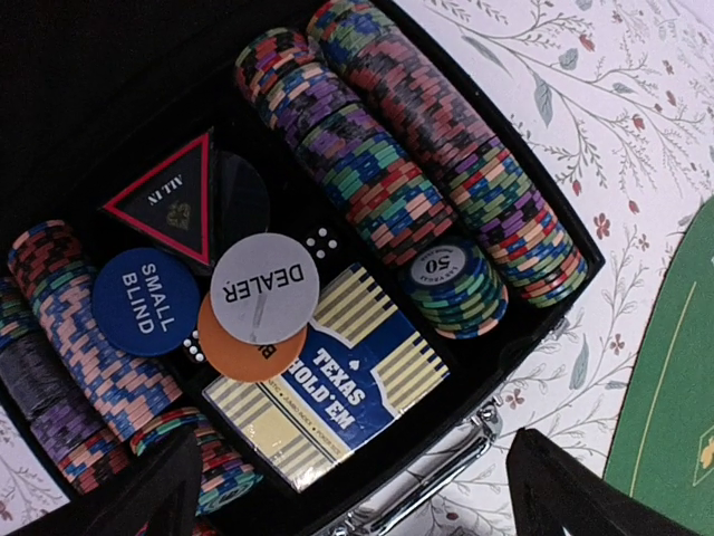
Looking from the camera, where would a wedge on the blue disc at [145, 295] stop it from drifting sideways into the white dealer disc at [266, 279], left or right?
right
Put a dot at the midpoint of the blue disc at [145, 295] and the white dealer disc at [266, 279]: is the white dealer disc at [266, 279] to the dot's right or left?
right
